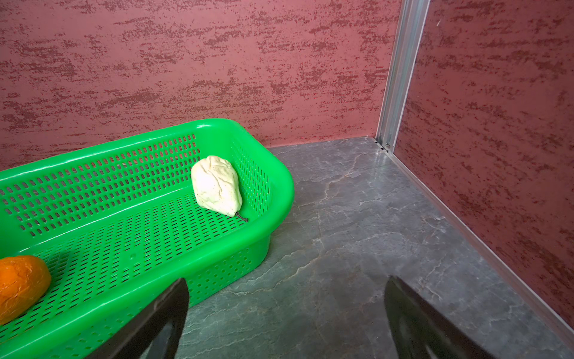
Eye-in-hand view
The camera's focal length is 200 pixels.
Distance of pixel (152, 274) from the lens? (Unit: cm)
13.2
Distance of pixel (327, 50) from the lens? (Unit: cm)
38.9
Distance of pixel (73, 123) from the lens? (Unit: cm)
41.9
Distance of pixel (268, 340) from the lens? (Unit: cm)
17.8
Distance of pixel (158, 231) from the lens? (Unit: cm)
28.3
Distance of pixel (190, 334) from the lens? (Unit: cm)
18.7
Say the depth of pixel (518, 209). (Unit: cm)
24.3
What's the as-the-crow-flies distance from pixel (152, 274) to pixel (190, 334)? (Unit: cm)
9.5
